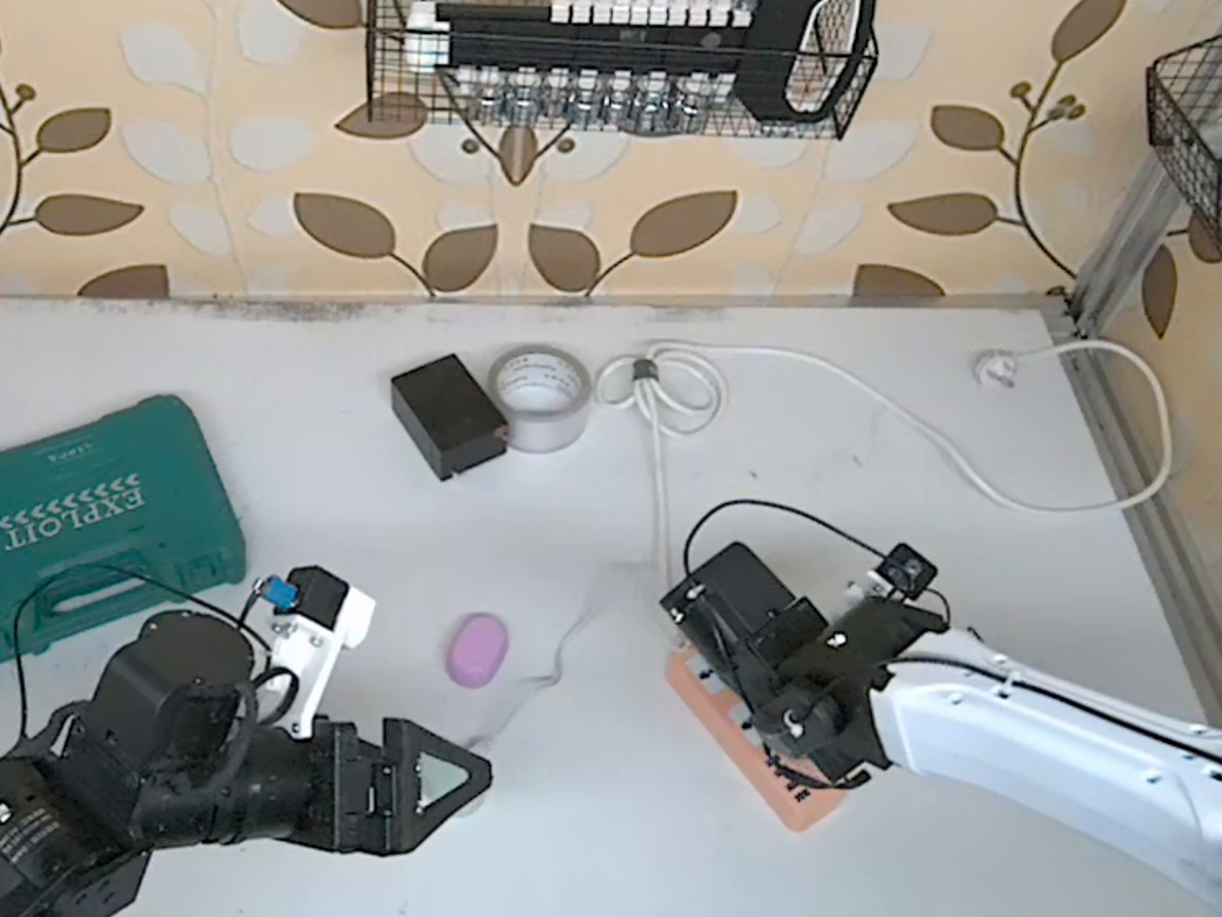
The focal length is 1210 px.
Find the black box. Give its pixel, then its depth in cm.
(459, 426), 107.9 cm
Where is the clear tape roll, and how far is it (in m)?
(544, 393), 1.148 m
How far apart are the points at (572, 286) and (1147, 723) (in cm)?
80.5
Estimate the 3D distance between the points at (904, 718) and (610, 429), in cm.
55.3
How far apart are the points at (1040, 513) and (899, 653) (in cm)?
52.8
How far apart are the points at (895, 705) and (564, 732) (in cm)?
38.8
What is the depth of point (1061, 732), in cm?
53.4
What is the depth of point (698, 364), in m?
1.160
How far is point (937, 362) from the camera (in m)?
1.161
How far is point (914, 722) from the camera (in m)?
0.583
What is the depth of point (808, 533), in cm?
75.4
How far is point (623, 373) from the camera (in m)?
1.148
